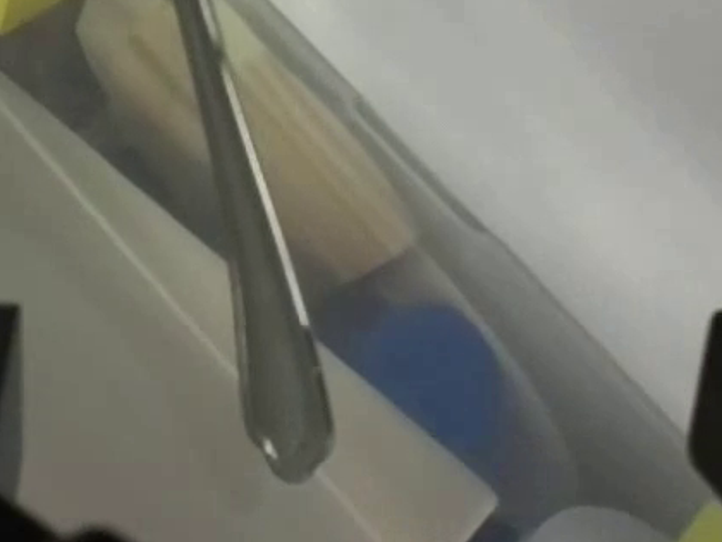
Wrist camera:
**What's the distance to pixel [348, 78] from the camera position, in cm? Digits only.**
24.2

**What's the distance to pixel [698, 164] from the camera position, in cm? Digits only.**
20.4

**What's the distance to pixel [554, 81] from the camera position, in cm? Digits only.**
21.2

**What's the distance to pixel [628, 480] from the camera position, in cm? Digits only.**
25.0

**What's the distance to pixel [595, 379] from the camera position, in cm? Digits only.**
24.6

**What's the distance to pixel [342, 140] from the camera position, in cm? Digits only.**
25.3

